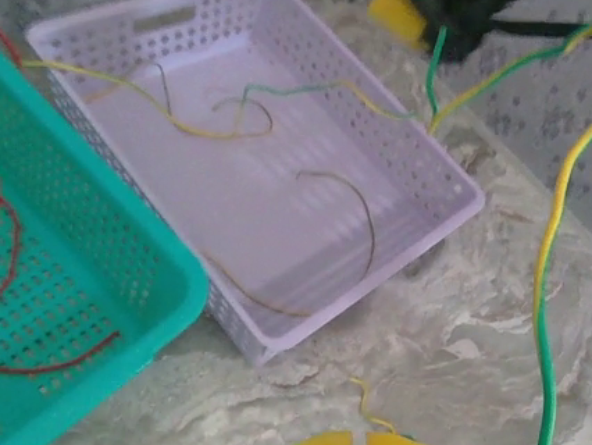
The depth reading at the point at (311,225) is 525 millimeters.
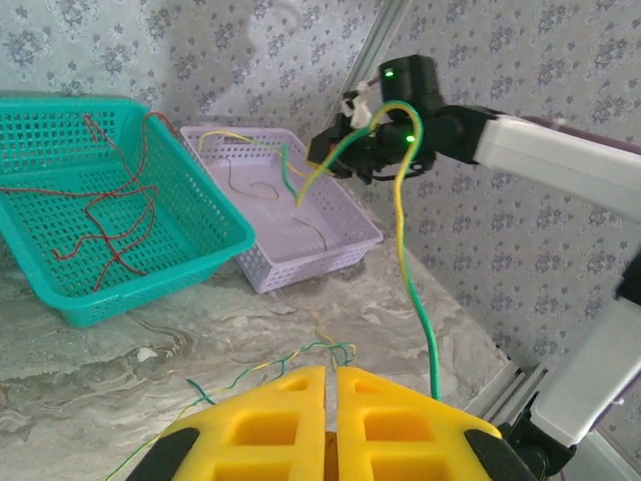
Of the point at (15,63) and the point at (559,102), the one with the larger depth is the point at (559,102).
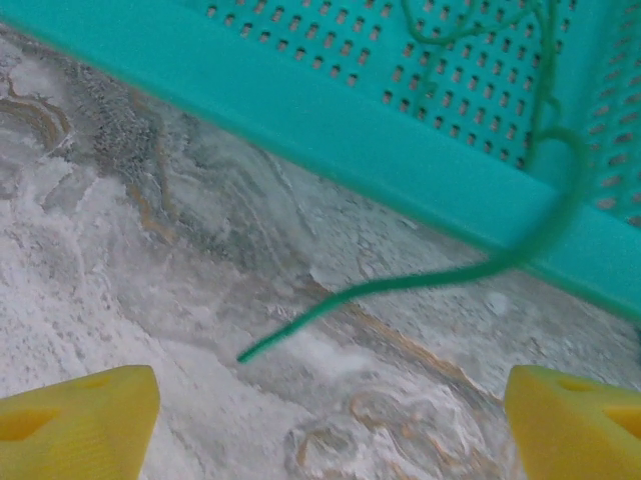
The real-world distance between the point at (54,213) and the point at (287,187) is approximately 94 millimeters.
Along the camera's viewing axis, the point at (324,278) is 166 millimeters out.
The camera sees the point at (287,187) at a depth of 172 millimeters.
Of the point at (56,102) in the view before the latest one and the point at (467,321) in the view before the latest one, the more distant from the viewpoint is the point at (467,321) in the view before the latest one.
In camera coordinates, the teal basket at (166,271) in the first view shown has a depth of 374 millimeters.
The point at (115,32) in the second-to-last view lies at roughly 577 millimeters from the camera.
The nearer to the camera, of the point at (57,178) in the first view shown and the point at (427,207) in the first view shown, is the point at (57,178) in the first view shown.
